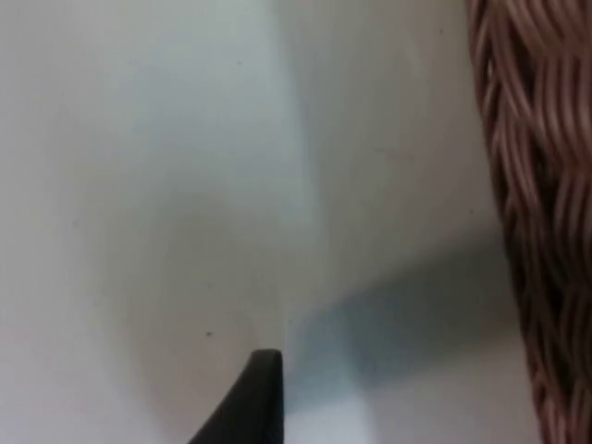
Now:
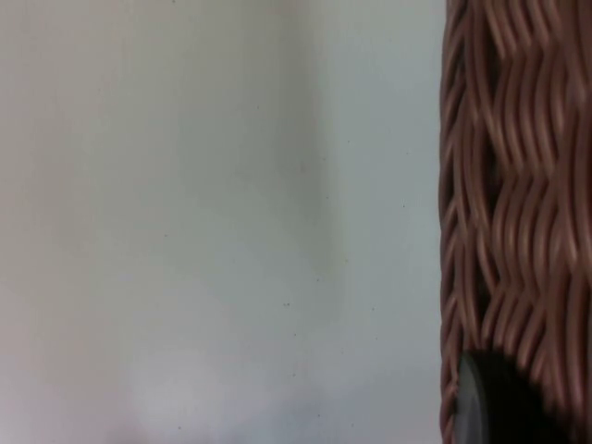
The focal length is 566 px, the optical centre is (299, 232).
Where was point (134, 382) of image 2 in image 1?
out of view
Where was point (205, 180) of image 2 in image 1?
[305, 171]
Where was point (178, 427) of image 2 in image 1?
out of view
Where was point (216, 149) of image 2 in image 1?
[330, 84]
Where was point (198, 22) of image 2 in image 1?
out of view
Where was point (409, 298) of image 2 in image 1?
out of view
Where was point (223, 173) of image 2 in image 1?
[348, 147]
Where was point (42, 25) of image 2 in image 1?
out of view
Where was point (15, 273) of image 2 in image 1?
out of view
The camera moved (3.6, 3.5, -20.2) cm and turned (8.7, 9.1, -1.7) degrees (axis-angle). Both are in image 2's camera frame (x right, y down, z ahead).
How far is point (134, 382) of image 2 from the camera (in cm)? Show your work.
In image 1: out of view, so can't triangulate
Estimated depth: about 30.4 cm
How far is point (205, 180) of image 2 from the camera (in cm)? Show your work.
In image 1: (305, 171)
Lens distortion: small
Without the rotation = (305, 171) rotated by (-8.7, -9.1, 1.7) degrees = (215, 256)
Disparity in y = 256 - 180 = 76 px
Pixels from centre = 256 - 232 = 24 px
Depth = (focal length * move down - pixels from centre * move ahead) / disparity = (566 * 3.5 - 24 * (-20.2)) / 76 = (1981 - (-484.8)) / 76 = 2465.8 / 76 = 32.4 cm
